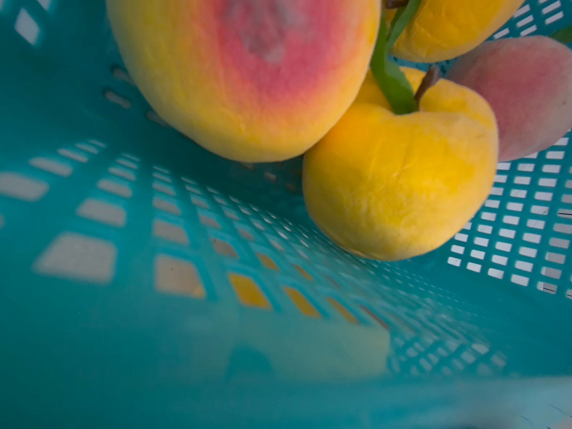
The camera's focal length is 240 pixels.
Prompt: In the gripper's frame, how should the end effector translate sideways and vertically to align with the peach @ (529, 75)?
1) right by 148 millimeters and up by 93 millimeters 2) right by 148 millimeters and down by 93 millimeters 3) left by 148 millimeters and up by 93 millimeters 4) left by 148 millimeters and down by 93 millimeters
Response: 1

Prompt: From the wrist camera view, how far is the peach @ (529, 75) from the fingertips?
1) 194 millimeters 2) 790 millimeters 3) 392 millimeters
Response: 1

